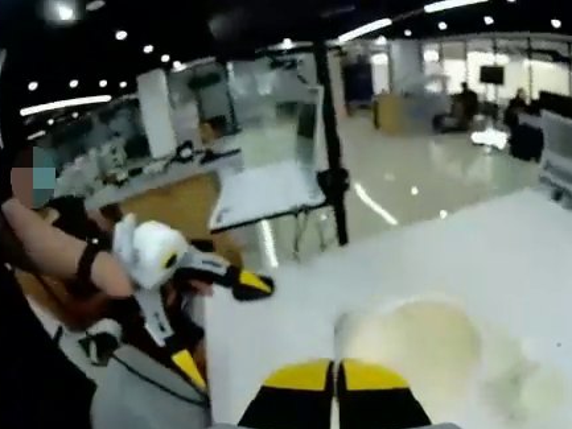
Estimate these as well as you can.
**Question:** What's the distance from my viewpoint to the spot at 492,364? Report lengths in feet. Answer in JSON.
**Answer:** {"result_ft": 0.8}

**Question:** Is it more than 30 feet from the camera to the spot at 411,132? Answer in JSON.
**Answer:** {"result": false}

**Question:** does the spot at 518,151 sit closer to the lens than the spot at 473,214 does
Answer in JSON.
**Answer:** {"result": false}

**Question:** What's the z-distance of the spot at 264,94 from the camera? Report lengths in feet. Answer in JSON.
**Answer:** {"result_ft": 18.9}

**Question:** Depth reading at the spot at 459,57? Report lengths in feet. Answer in JSON.
**Answer:** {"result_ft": 13.5}

